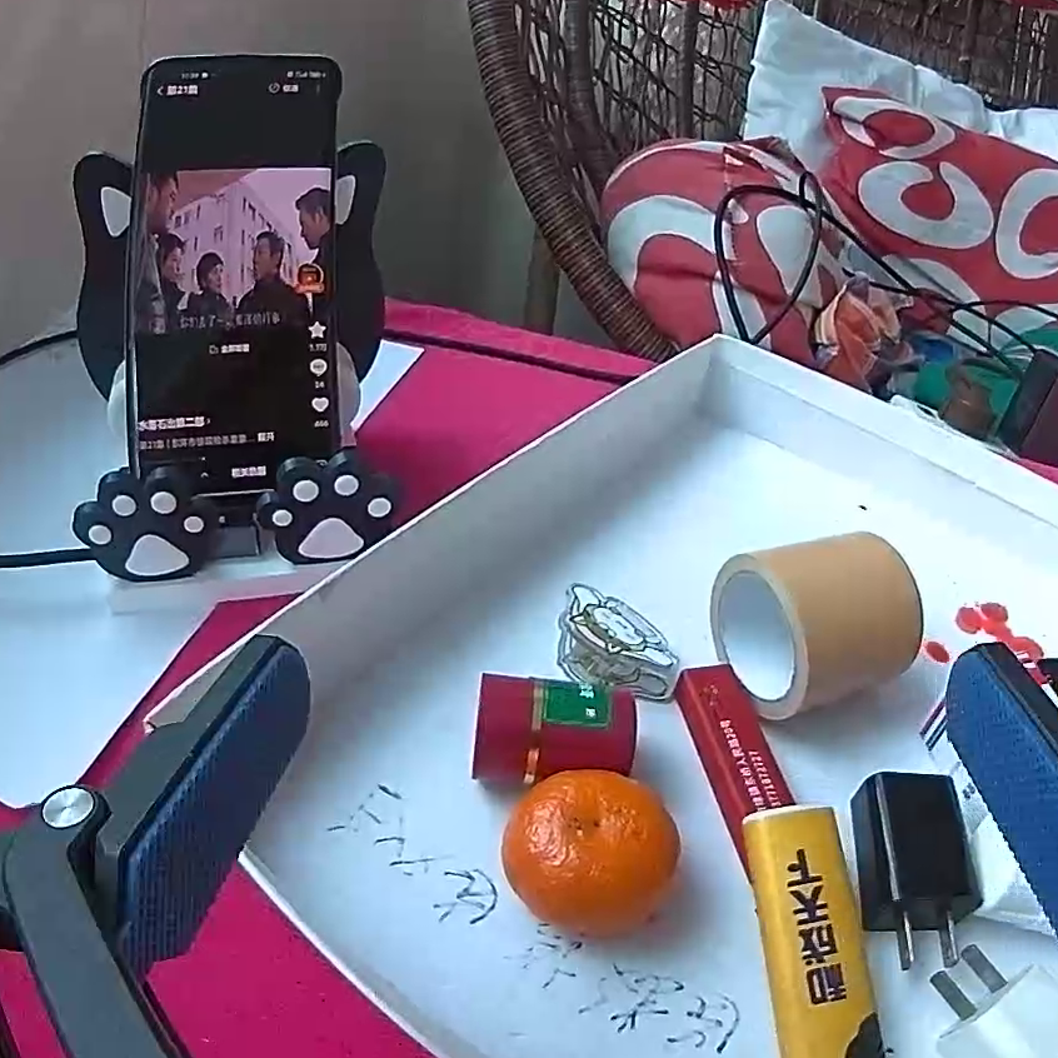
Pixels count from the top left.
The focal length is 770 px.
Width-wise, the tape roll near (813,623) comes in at 6.5 cm.
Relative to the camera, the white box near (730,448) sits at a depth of 36.0 cm.
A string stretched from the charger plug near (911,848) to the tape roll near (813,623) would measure 6.9 cm.
